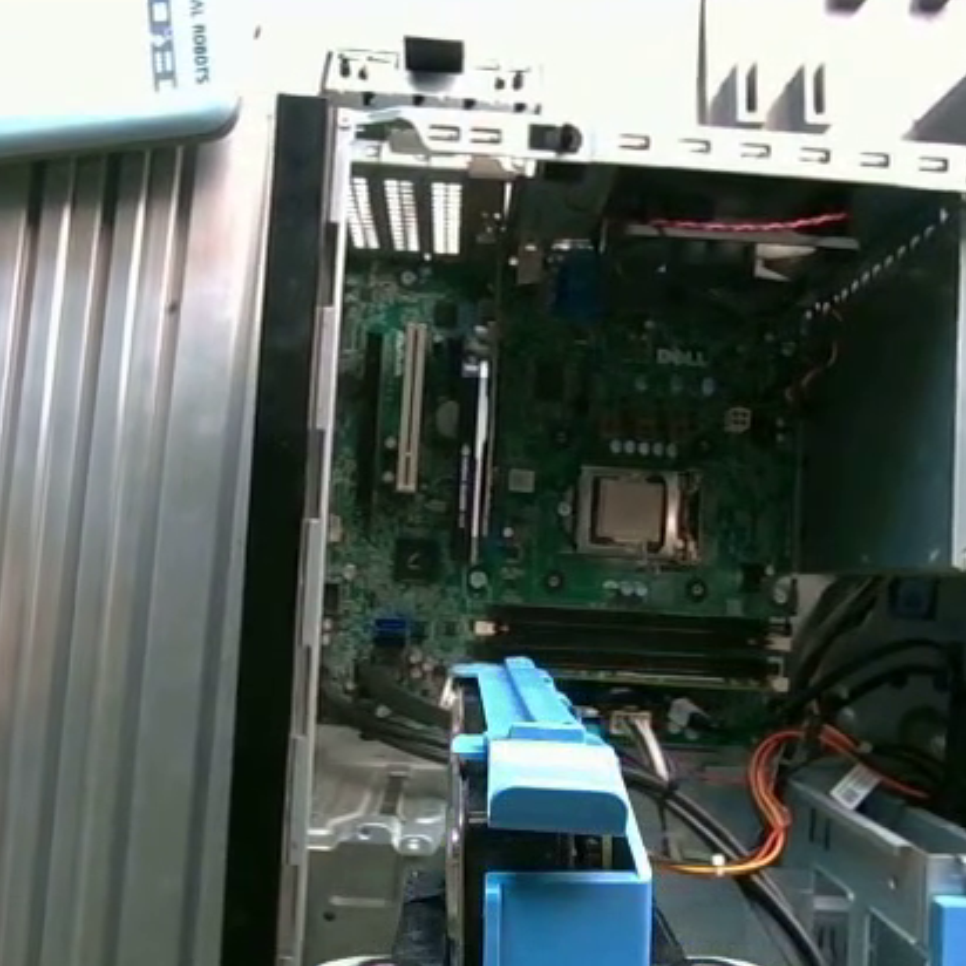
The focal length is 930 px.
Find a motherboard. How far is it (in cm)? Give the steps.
Pixel: (563, 458)
Opposite edges: (559, 259), (559, 676)
Size in pixels = 676 - 259 = 417 px
Real size ≈ 20.8 cm
Distance = focal length · real size / size in pixels = 930 · 20.8 / 417 = 46.4 cm
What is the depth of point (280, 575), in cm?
31.9
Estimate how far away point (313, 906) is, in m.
0.478
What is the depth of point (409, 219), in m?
0.432
